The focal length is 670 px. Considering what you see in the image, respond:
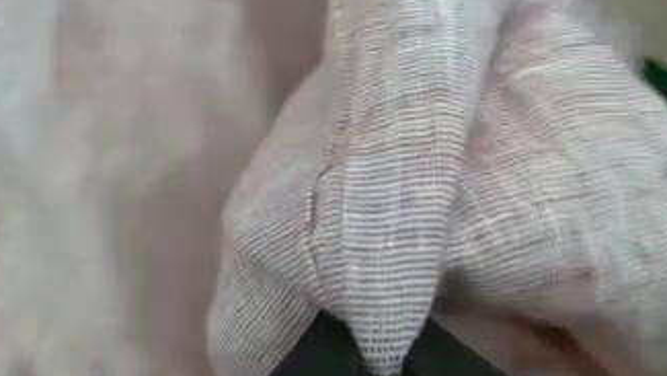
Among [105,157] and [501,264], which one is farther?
[105,157]

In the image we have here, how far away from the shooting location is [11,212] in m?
0.313

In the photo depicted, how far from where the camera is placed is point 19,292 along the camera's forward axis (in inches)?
11.84

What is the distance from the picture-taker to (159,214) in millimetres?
313

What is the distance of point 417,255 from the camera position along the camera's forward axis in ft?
0.307

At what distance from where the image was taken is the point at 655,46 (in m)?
0.384

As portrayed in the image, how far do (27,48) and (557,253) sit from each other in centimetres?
30.1

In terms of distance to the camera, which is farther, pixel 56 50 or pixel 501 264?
pixel 56 50

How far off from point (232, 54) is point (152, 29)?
43mm

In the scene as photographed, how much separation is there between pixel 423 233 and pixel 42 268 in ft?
0.852

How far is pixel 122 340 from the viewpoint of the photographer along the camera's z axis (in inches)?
11.61

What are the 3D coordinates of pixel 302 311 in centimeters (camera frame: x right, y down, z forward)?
(-0.5, 1.8, 9.9)

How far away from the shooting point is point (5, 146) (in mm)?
320

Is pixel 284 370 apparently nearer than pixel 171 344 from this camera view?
Yes

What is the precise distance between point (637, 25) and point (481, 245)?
0.326 metres

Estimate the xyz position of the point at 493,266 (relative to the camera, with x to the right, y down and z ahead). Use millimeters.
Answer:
(26, 13, 109)

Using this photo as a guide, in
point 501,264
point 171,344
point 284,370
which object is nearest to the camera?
point 284,370

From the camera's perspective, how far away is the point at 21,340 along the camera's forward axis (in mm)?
292

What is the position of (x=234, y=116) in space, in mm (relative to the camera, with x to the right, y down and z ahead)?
(-48, -34, 326)

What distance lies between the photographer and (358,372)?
0.260 feet

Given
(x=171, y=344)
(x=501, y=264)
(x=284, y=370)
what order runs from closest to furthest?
(x=284, y=370) → (x=501, y=264) → (x=171, y=344)

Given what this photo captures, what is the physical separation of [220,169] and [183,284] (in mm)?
57
